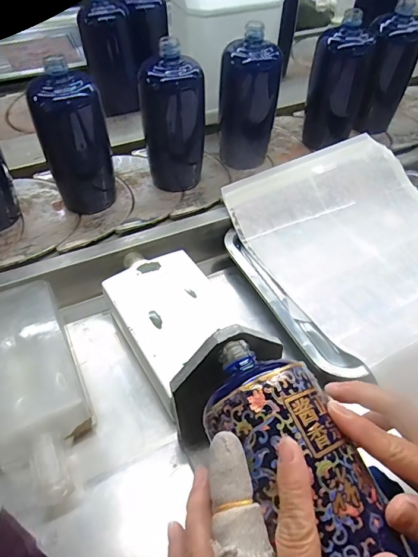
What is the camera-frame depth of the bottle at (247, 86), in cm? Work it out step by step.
Edges: (255, 21), (243, 170)
Physical size across the line of sight ≈ 21.8 cm
Apparent size = √((255 - 243)² + (170 - 21)²) = 149 px
Focal length ≈ 420 px
Distance from the camera = focal length · physical size / apparent size = 420 · 21.8 / 149 = 61.4 cm
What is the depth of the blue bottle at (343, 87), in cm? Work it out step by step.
Edges: (354, 7), (318, 150)
Physical size across the line of sight ≈ 22.8 cm
Apparent size = √((354 - 318)² + (150 - 7)²) = 147 px
Distance from the camera = focal length · physical size / apparent size = 420 · 22.8 / 147 = 65.1 cm
